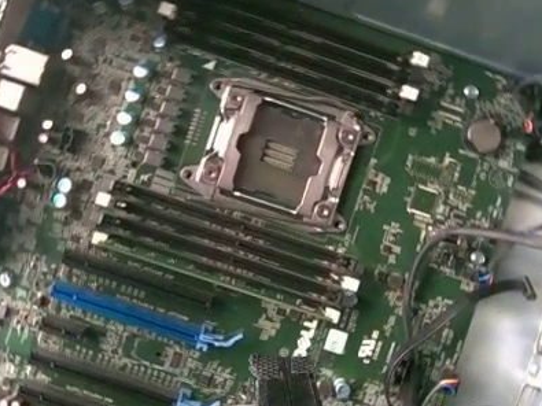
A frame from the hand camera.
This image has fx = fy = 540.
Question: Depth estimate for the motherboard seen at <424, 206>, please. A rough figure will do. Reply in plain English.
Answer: 330 mm, roughly.

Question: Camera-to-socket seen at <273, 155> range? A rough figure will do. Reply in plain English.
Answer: Depth: 322 mm.

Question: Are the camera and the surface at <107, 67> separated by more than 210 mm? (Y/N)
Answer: Y

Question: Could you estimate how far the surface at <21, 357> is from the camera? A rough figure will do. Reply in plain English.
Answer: 322 mm.

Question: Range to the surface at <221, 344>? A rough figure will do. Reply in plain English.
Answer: The depth is 312 mm.

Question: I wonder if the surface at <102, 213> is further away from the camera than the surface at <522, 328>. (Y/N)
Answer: N

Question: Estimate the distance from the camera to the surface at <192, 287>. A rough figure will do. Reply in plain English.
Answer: 324 mm or so.

